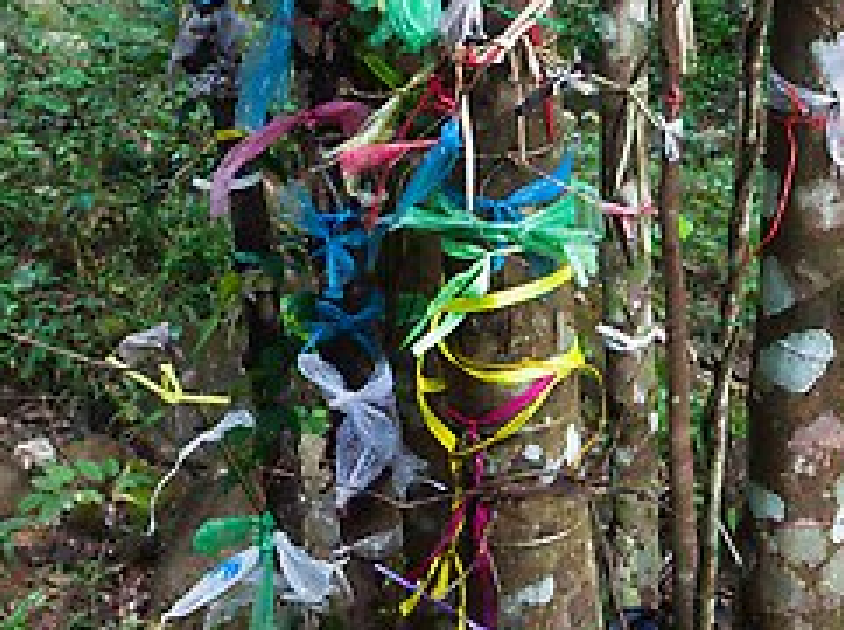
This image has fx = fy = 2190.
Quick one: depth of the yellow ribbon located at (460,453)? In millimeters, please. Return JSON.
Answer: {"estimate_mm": 1987}
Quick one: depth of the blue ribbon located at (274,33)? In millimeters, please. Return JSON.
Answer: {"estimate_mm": 2075}
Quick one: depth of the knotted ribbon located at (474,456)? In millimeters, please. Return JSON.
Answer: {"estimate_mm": 1997}
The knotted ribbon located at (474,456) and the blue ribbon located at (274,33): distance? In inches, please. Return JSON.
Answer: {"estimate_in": 17.3}
